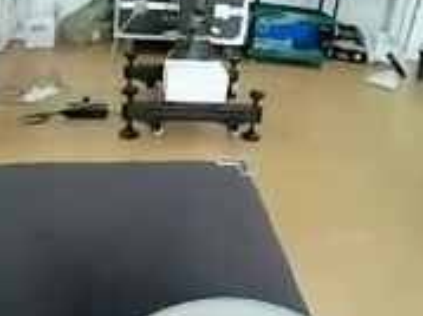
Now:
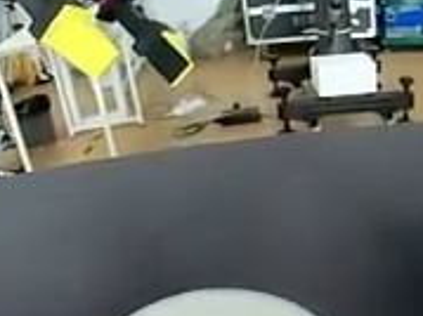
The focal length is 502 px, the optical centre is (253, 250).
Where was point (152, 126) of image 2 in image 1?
[0, 110]
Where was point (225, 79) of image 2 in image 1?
[83, 69]
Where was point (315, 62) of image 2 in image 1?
[168, 65]
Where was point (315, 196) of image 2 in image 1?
[35, 241]
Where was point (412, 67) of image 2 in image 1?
[271, 80]
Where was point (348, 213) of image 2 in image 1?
[58, 264]
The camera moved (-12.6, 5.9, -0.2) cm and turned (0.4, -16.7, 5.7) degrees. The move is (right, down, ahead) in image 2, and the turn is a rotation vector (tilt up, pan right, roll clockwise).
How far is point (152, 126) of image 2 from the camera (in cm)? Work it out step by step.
Same point in image 1: (0, 110)
Lens distortion: too large to triangulate
Depth: about 271.7 cm
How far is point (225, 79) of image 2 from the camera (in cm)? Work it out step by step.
Same point in image 1: (83, 69)
Lens distortion: too large to triangulate
Depth: about 323.9 cm
